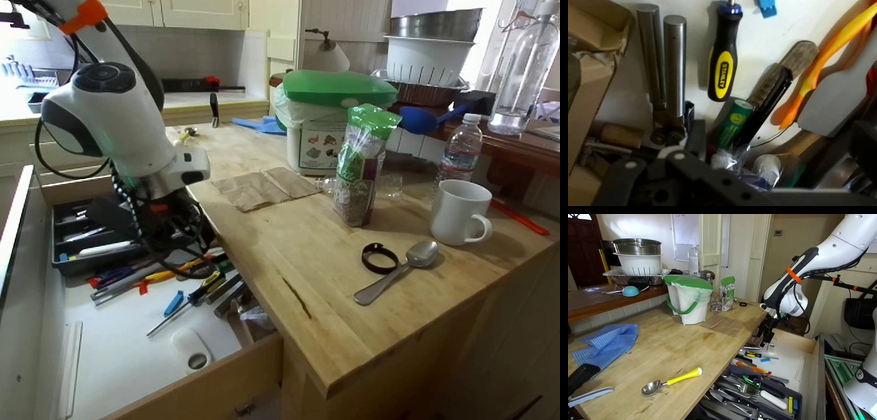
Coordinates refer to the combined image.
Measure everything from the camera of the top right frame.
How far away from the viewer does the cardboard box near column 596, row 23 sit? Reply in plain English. I'd say 22.5 centimetres.
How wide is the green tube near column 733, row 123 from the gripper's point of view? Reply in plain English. Looks like 2.2 centimetres.
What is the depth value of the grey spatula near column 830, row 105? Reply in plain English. Approximately 28.7 centimetres.
